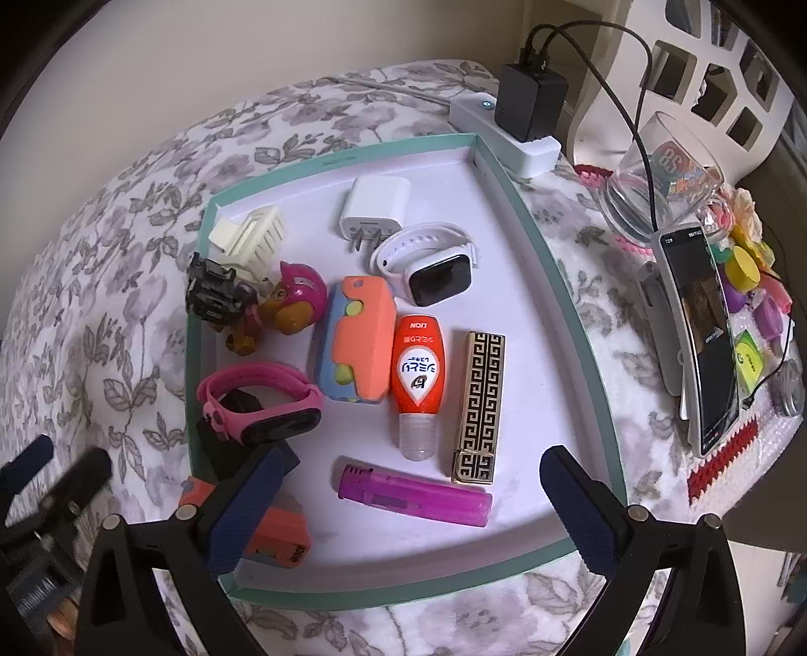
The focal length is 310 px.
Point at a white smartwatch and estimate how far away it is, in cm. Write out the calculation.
Pixel: (427, 263)
Endpoints: (386, 279), (474, 243)
Size in the image = √((474 − 386)² + (279 − 243)²) = 95 px
Real size ≈ 5.4 cm
Distance from the camera = focal length × real size / size in the image = 310 × 5.4 / 95 = 17.6 cm
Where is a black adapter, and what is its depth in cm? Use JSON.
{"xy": [525, 103], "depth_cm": 16.8}
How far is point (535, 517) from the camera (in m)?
0.152
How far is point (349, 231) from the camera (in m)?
0.196
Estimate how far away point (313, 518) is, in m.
0.156
